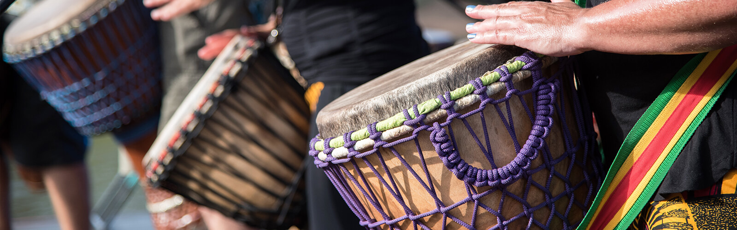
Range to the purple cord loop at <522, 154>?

92.1cm

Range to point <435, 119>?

89.7cm

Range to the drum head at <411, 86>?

90.4cm

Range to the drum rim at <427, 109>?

88.6cm

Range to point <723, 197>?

87.4cm

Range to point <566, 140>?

97.2cm

